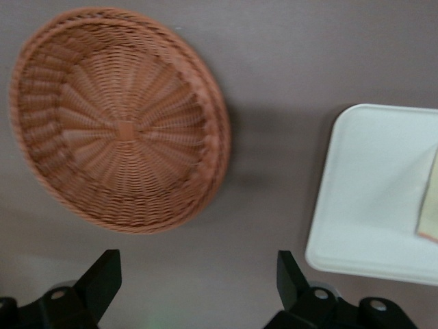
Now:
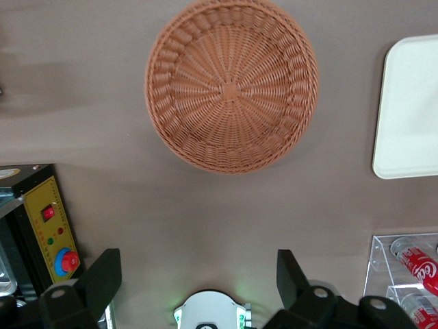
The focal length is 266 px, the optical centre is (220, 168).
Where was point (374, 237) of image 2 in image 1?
out of view
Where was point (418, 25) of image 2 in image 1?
[382, 89]
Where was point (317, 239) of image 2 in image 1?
[234, 317]
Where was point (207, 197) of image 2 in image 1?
[104, 244]
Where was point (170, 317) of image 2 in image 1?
out of view
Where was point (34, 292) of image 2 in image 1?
out of view
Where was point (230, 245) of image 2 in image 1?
[131, 301]
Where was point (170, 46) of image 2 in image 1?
[43, 63]
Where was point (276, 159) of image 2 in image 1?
[172, 227]
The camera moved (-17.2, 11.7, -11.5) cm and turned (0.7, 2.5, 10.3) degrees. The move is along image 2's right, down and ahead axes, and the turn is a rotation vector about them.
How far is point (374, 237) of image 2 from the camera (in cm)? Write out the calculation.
Match in image 1: out of view, so can't triangulate
Depth: about 61.2 cm
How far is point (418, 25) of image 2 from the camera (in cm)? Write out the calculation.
Match in image 1: (382, 89)
Lens distortion: small
With the camera's turn undone = (382, 89) rotated by (-0.7, -2.5, -10.3) degrees = (350, 68)
Shift in x = 350 - 418 = -68 px
Pixels from centre = 350 - 220 = 130 px
Depth = (focal length * move right - pixels from centre * move ahead) / shift = (266 * (-17.2) - 130 * (-11.5)) / (-68) = (-4575.2 - (-1495)) / (-68) = -3080.2 / (-68) = 45.3 cm
